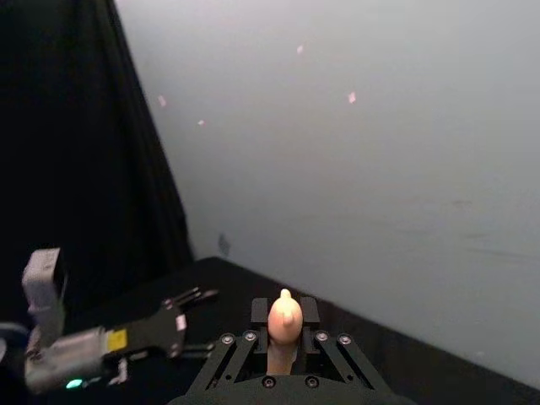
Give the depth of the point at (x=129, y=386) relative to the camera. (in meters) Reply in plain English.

The point at (x=129, y=386) has a depth from the camera of 0.512 metres.

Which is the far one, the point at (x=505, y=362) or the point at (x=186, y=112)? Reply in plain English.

Between the point at (x=505, y=362) and the point at (x=186, y=112), the more distant from the lens is the point at (x=186, y=112).

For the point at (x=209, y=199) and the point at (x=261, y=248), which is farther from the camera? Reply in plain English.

Between the point at (x=209, y=199) and the point at (x=261, y=248), the one lying at greater depth is the point at (x=209, y=199).

